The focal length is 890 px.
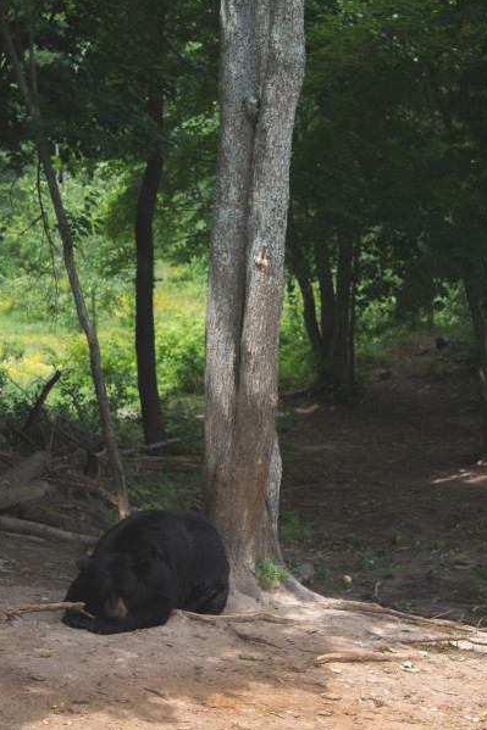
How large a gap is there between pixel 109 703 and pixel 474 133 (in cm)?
1107

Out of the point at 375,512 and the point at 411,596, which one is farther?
the point at 375,512

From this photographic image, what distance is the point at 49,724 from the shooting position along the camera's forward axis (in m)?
4.32

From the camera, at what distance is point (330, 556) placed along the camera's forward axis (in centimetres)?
1054

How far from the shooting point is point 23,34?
1195cm

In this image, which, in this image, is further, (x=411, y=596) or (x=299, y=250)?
(x=299, y=250)

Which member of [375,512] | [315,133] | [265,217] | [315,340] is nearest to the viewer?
[265,217]

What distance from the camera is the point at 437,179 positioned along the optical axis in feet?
45.8

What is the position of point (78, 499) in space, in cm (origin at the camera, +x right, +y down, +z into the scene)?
(-192, 156, 1041)

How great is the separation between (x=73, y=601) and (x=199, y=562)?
967 millimetres

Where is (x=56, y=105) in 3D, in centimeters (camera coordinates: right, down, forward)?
(-219, -304, 1051)

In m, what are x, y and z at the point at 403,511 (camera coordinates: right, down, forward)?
(2.28, 2.09, 12.71)

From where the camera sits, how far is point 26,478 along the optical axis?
32.4 ft

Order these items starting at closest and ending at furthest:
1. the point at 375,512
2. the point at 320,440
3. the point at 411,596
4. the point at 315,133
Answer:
the point at 411,596 < the point at 375,512 < the point at 315,133 < the point at 320,440

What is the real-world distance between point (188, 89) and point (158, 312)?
22.1m

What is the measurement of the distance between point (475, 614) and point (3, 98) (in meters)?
8.58

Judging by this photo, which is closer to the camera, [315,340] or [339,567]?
[339,567]

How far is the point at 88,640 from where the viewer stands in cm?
552

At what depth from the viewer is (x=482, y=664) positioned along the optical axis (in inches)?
246

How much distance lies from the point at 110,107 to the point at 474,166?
5.70 metres

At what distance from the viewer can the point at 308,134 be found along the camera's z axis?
15711 mm

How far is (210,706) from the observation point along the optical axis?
4.87 metres

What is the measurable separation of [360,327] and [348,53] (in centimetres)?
1292
